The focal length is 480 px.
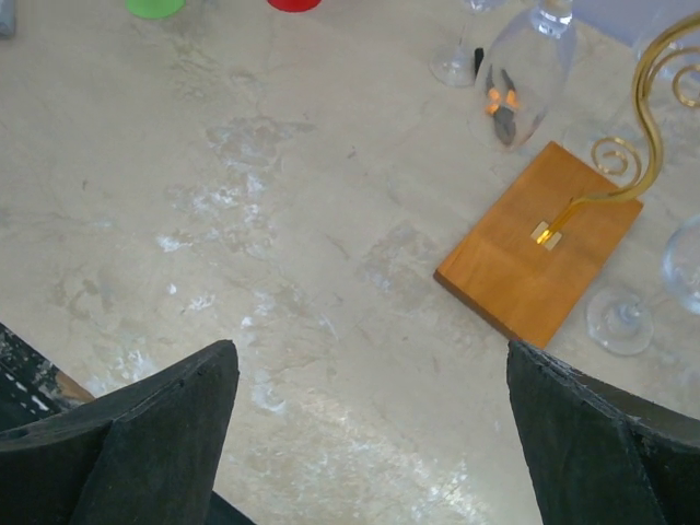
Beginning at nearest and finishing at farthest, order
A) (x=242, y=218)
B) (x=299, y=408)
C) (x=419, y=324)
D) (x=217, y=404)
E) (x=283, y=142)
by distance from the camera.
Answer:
(x=217, y=404), (x=299, y=408), (x=419, y=324), (x=242, y=218), (x=283, y=142)

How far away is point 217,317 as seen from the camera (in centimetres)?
43.7

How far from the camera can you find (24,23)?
57.5cm

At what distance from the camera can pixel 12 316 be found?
432 mm

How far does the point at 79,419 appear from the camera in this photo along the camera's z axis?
8.4cm

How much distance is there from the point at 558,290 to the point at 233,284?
12.01 inches

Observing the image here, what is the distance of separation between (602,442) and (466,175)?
0.45 m

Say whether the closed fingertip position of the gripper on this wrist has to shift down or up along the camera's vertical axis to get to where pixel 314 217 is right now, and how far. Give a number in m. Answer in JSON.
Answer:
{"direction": "up", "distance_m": 0.074}

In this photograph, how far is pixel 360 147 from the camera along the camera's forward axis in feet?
1.71

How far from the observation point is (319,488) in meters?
0.38

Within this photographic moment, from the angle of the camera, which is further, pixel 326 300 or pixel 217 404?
pixel 326 300

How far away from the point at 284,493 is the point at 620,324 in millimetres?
343

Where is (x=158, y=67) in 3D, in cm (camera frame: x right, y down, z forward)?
(-21.9, -22.3, 55.6)

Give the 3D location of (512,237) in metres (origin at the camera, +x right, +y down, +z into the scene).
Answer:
(0.160, -0.024, 0.457)

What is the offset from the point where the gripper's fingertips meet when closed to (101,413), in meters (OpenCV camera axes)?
(-0.052, -0.001, -0.061)

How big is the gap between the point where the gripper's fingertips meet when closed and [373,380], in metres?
0.28

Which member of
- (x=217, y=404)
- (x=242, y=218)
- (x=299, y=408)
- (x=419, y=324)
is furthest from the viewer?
(x=242, y=218)

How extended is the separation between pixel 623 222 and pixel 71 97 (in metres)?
0.60

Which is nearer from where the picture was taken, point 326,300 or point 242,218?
point 326,300

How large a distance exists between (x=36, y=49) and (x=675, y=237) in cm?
67.5

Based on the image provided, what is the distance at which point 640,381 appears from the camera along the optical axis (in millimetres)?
422

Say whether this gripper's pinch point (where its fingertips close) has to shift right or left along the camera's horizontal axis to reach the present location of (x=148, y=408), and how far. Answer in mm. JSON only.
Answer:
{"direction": "left", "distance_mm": 45}

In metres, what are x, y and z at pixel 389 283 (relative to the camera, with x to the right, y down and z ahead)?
(0.039, 0.021, 0.456)

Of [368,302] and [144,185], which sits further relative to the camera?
[144,185]

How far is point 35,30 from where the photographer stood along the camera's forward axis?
1.876 ft

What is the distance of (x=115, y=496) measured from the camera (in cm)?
7.9

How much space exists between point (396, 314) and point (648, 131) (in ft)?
0.82
